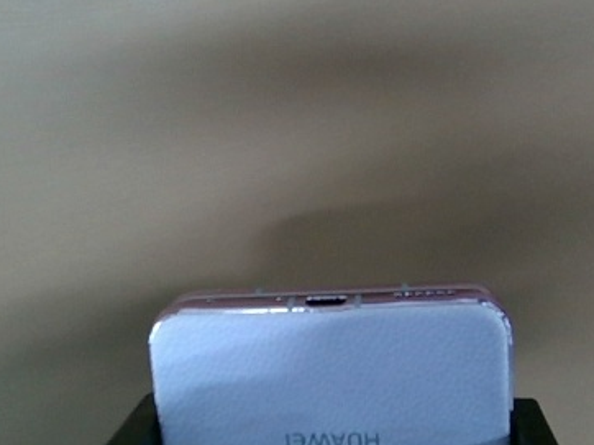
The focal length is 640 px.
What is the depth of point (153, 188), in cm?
19.3
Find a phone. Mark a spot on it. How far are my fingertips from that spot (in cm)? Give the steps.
Where the fingertips would meet: pixel (340, 418), depth ≈ 16.4 cm
Phone: pixel (337, 421), depth ≈ 12.9 cm
Forward = object depth - fingertip depth = 12.9 - 16.4 = -3.5 cm
Right of the fingertips ≈ 0.1 cm
Down from the fingertips ≈ -1.3 cm
Straight-line distance = √(forward² + right² + down²) = √((-3.5)² + 0.1² + (-1.3)²) = 3.7 cm
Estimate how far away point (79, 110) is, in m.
0.183
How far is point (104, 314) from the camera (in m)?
0.202
